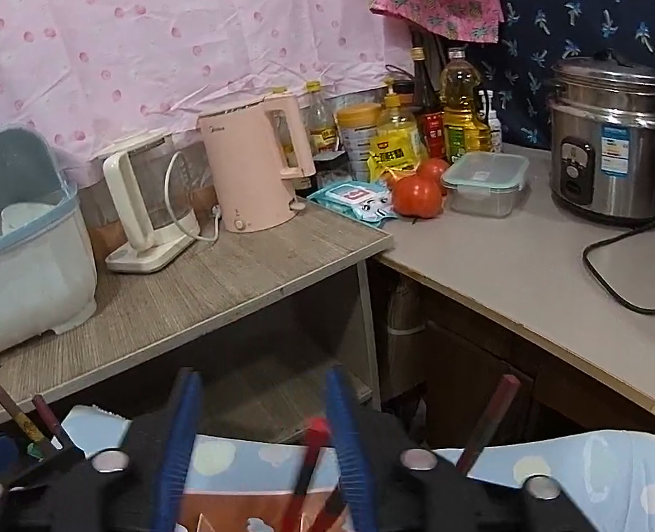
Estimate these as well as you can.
Distance, the pink kettle at (254,172) to the yellow packet at (387,151)?
A. 19.1 cm B. 41.9 cm C. 28.3 cm
C.
Distance, the point at (77,132) to the rice cooker at (607,141)?
A. 89.7 cm B. 128.7 cm
A.
Distance, the point at (497,48) to the point at (106,336)?
A. 70.0 cm B. 108.5 cm
B.
Distance, the point at (555,33) to the point at (471,319)?
A. 67.9 cm B. 42.4 cm
A.
